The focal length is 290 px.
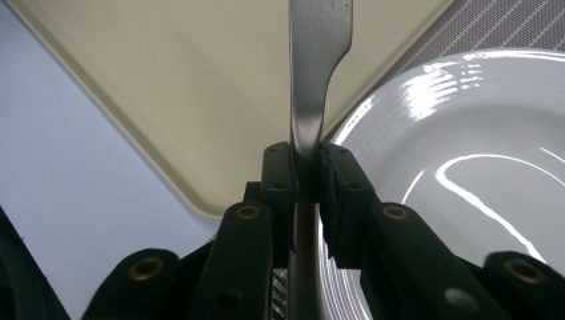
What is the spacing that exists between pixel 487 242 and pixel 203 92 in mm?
211

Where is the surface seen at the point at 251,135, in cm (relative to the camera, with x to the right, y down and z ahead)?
(-2.2, -1.7, 20.5)

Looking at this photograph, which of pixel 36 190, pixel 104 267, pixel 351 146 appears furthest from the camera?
pixel 36 190

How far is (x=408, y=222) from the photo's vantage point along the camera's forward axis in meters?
0.066

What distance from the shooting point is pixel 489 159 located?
172 mm

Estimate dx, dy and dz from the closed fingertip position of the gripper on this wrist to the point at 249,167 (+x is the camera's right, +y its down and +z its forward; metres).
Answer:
(-0.031, -0.001, 0.086)

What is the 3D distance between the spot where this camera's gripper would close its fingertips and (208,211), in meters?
0.102

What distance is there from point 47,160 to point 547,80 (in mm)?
340

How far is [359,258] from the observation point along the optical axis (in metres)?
0.077

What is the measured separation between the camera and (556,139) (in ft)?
0.528

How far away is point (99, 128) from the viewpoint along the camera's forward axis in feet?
0.749

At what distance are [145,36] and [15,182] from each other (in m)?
0.156

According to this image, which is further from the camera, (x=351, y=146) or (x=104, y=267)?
(x=104, y=267)

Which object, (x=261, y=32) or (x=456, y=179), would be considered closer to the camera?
(x=456, y=179)

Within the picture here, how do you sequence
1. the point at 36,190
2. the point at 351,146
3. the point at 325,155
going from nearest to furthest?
the point at 325,155 → the point at 351,146 → the point at 36,190

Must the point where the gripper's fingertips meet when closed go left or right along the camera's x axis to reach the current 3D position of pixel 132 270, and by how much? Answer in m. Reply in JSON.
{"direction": "left", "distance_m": 0.037}

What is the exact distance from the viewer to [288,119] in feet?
0.664

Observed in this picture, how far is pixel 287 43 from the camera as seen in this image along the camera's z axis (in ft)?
0.717

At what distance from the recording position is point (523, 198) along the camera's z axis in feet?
0.550

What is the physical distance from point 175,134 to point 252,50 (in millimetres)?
87

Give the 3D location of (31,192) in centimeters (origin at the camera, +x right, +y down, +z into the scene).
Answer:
(-19.5, 2.6, 22.4)

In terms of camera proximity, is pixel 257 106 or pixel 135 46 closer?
pixel 257 106

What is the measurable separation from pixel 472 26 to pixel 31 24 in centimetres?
35.7

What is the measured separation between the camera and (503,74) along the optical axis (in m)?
0.159

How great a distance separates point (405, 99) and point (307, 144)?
0.088 m

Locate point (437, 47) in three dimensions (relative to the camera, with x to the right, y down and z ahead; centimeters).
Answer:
(10.9, -7.9, 20.2)

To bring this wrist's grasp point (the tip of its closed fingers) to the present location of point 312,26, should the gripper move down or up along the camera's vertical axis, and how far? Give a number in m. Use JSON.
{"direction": "up", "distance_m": 0.054}
